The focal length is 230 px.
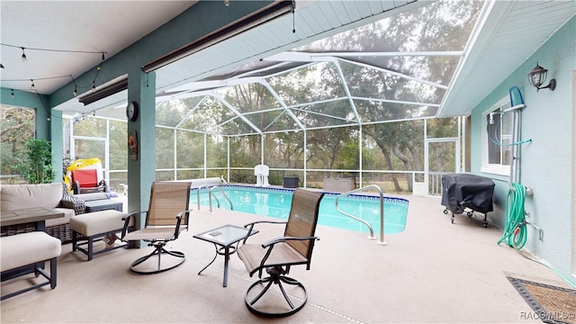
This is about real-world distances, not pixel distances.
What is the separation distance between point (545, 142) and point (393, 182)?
21.4 ft

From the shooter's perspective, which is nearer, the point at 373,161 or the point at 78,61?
the point at 78,61

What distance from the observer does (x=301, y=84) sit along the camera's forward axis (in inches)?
291

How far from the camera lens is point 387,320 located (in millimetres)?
1900

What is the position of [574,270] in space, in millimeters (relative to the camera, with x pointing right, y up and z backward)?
(3039, -1150, -2482)

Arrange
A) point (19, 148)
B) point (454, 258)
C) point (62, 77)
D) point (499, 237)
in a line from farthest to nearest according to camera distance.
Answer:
1. point (19, 148)
2. point (62, 77)
3. point (499, 237)
4. point (454, 258)

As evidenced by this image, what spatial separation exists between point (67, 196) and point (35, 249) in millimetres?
2387

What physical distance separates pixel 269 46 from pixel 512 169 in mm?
4222

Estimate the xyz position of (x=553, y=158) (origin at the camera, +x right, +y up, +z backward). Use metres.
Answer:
(3.12, 0.04, -2.75)

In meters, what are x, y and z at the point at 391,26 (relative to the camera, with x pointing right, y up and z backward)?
(1.77, 2.31, -3.99)

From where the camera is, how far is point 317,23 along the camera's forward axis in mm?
2719

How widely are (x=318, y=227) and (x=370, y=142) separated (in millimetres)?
6226

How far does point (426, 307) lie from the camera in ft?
6.79

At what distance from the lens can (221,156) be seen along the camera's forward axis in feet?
41.3

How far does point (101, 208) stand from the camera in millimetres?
3957

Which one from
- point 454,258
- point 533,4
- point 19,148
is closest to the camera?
point 533,4

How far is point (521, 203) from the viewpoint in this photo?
3.28m

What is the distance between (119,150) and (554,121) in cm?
1135

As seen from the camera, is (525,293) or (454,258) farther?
(454,258)

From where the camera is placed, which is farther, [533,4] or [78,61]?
[78,61]

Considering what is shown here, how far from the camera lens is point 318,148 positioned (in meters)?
10.8

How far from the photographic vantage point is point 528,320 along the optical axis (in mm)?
1896

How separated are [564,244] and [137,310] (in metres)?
4.39
